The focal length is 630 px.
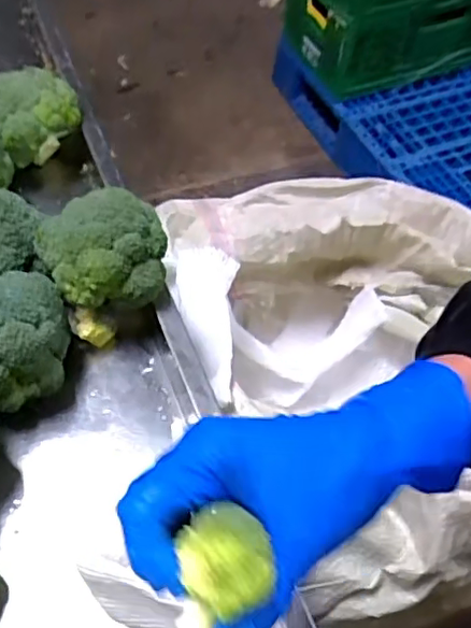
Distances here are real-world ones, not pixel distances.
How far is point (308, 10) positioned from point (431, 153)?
58.4 cm

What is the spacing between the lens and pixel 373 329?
3.054ft

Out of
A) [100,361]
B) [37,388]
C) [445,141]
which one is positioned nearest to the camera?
[37,388]

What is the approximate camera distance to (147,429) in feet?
1.957

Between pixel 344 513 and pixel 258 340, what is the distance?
2.465 ft

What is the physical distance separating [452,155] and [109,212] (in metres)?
1.668

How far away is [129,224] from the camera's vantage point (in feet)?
1.948

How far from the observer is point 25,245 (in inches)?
24.32

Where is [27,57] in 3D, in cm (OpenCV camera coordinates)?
(-32.8, -39.6, 101.6)

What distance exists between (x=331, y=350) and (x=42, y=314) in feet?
1.783

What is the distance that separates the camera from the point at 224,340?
768mm

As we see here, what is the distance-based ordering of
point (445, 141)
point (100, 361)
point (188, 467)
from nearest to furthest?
point (188, 467) < point (100, 361) < point (445, 141)

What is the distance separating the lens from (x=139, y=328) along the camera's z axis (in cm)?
67.9

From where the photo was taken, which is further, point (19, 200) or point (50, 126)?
point (50, 126)

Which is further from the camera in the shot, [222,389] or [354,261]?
[354,261]

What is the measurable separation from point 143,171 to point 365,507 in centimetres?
208.4

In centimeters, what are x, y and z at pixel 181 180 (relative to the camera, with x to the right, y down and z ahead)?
(-18.0, -41.4, 207.4)

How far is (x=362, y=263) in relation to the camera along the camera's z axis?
1001 millimetres

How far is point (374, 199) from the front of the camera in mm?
1011

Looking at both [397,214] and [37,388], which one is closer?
[37,388]

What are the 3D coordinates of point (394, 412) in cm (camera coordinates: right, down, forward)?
(6.8, 4.4, 28.3)

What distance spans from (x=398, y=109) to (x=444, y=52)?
0.252m

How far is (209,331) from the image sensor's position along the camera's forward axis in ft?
2.522
